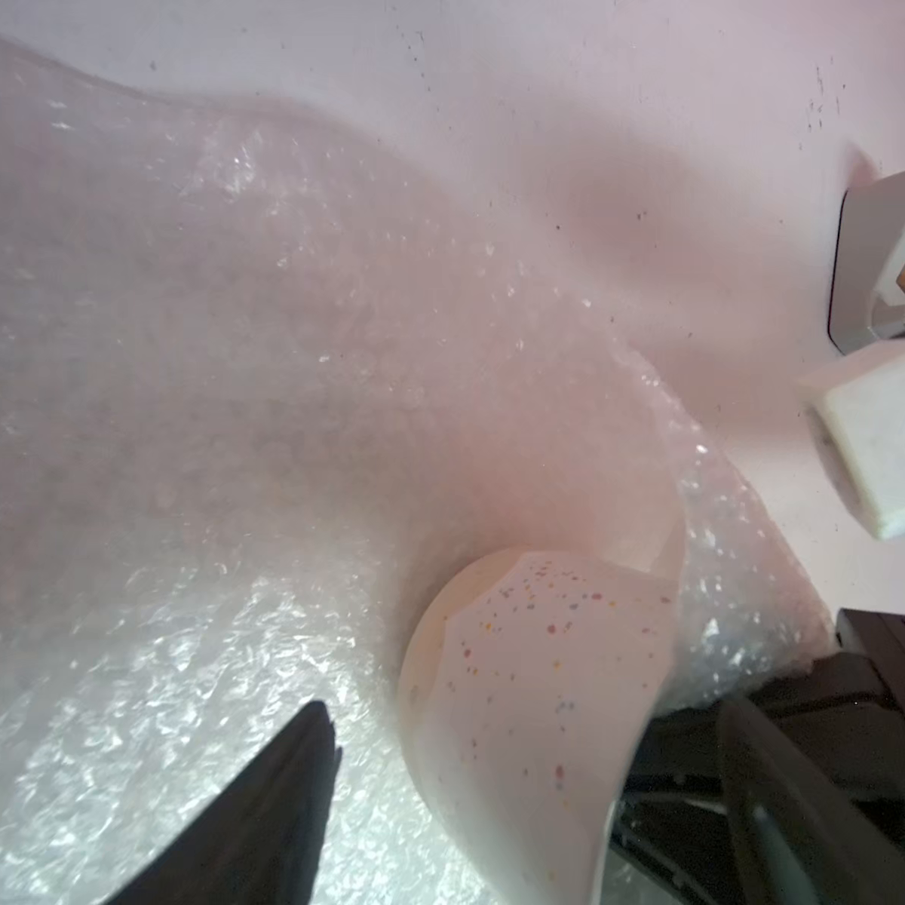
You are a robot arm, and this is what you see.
### Operator check: the bubble wrap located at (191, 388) left or right of TCP? Reply in plain English.
Left!

### I'd like to know the vertical offset, gripper frame, from my fingers' line to the bubble wrap. Measure in inches. Reply in plain English.
A correction of 1.5 inches up.

